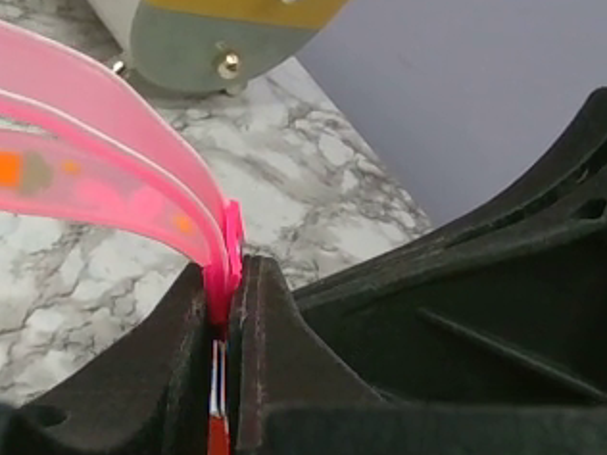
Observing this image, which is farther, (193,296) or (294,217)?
(294,217)

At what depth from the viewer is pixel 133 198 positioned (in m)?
0.109

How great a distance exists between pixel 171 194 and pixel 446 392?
4.04 inches

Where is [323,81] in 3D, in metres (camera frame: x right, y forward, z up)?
(0.022, 0.862, 0.168)

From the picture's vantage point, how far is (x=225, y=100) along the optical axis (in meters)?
0.664

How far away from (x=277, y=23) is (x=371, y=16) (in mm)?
264

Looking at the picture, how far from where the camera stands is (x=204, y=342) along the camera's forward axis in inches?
3.90

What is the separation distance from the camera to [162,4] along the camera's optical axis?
48.1 centimetres

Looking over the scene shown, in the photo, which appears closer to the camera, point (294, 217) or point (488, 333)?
point (488, 333)

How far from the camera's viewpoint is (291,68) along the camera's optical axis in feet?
2.650

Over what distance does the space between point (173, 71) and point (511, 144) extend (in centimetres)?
37.3

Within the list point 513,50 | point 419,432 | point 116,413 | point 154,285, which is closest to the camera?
point 419,432

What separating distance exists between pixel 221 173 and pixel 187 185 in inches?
18.72

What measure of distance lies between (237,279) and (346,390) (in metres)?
0.049

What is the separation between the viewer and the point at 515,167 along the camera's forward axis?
2.520 ft

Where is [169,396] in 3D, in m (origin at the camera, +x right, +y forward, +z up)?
(-0.014, 0.081, -0.018)

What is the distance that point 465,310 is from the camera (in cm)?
18.2

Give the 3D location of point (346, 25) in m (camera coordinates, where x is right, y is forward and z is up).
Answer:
(0.048, 0.840, 0.227)

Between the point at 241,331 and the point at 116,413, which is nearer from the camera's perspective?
the point at 116,413

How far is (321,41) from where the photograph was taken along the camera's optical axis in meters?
0.856

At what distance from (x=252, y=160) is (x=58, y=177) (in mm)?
525

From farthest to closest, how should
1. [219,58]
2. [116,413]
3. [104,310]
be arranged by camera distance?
[219,58] → [104,310] → [116,413]

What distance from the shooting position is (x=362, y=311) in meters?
0.177
